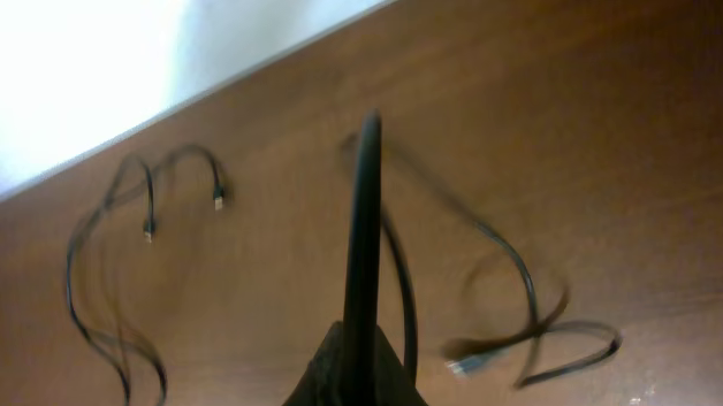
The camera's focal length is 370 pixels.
Q: Looking at this photo, what's the depth of the spot at pixel 147,191 in mm? Leave out the unit.
A: 570
Q: distance from the spot at pixel 22,110 to the spot at pixel 539,305 in mm? Leave out the unit.
A: 674
Q: How distant is the spot at pixel 304,151 from the spot at pixel 147,191 in mm? Leave out the unit.
A: 275
Q: Give the depth of the spot at pixel 275,211 relative to the camera. Use mm. Leave out the unit.
A: 483
Q: How far is the spot at pixel 554,352 to the spot at pixel 281,53 in mm? Leave out the unit.
A: 480
Q: From the camera's point of view, which is nearer: the spot at pixel 22,110 or the spot at pixel 554,352?
A: spot at pixel 554,352
Q: What's the camera depth reading for the spot at pixel 539,305 in mm? Leave out the unit.
A: 362
Q: What's the depth to the spot at pixel 281,53 in mm? Leave out the unit.
A: 509
